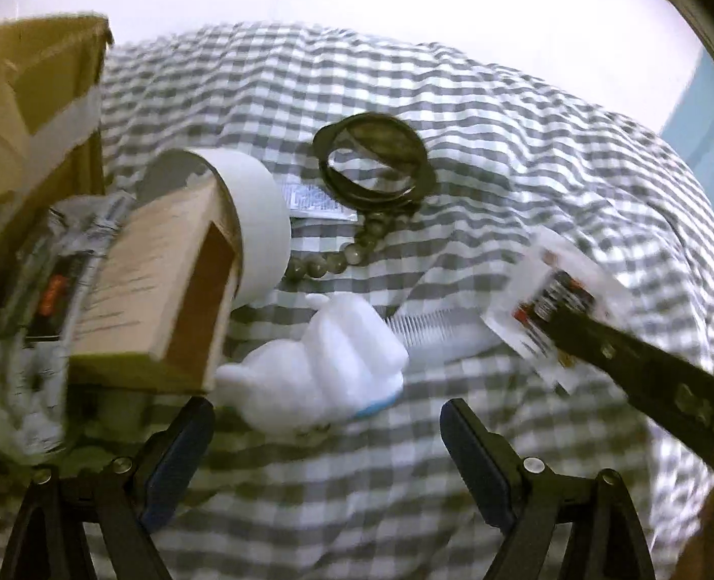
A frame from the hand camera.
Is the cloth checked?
Yes, it is checked.
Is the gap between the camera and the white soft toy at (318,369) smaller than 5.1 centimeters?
No.
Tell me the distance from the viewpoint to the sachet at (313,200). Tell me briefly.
18.1 centimeters, roughly.
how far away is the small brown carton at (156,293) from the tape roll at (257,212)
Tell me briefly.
They're about 5.2 centimeters apart.
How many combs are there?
There is one comb.
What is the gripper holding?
The gripper isn't holding anything.
